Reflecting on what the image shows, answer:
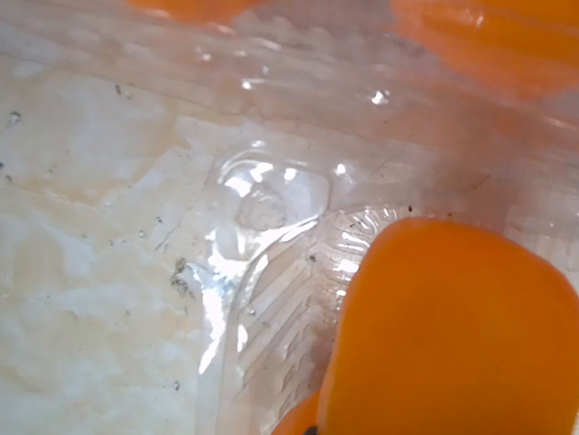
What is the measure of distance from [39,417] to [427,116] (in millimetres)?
197

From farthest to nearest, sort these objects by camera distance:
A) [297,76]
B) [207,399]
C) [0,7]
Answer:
[207,399] → [0,7] → [297,76]

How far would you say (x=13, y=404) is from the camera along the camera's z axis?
0.228m

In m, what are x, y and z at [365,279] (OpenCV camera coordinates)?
(0.016, 0.011, 0.090)

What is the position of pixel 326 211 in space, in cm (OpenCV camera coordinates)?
(1.4, -0.2, 16.5)

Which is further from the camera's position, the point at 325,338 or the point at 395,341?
the point at 325,338

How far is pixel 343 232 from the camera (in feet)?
0.543

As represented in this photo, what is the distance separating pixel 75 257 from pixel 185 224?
0.147 feet

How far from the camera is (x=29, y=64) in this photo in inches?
7.11

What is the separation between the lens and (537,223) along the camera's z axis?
143 mm

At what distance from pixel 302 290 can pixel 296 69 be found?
74 millimetres

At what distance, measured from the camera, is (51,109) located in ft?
0.601

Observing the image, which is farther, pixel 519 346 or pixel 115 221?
pixel 115 221

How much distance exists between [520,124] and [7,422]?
23.5cm

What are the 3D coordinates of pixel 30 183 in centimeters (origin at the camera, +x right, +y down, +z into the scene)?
(-8.7, -1.2, 19.5)

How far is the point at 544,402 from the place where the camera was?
0.237 ft

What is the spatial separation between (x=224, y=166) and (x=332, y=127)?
4.1cm

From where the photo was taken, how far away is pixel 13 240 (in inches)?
8.03

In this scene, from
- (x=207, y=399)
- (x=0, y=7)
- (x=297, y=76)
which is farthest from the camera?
(x=207, y=399)

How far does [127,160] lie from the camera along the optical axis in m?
0.181

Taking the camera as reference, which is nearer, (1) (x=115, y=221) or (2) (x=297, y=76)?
(2) (x=297, y=76)

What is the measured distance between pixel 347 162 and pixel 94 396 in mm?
140

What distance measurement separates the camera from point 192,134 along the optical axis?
0.171m
